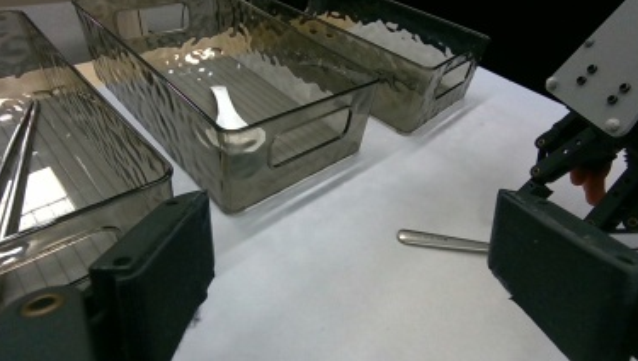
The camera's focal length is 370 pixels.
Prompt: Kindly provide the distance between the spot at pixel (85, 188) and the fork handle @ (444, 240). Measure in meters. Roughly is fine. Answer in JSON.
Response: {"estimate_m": 0.27}

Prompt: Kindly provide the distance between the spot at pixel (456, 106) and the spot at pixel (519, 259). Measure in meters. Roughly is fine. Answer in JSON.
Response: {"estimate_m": 0.41}

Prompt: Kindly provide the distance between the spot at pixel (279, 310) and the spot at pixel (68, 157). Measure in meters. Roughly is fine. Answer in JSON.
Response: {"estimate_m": 0.21}

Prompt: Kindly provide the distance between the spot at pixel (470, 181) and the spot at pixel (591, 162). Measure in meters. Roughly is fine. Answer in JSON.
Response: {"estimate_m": 0.10}

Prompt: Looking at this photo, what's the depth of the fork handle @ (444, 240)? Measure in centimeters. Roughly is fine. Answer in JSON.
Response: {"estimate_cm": 28}

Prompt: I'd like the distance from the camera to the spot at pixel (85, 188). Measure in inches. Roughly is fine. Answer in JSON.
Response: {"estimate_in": 11}

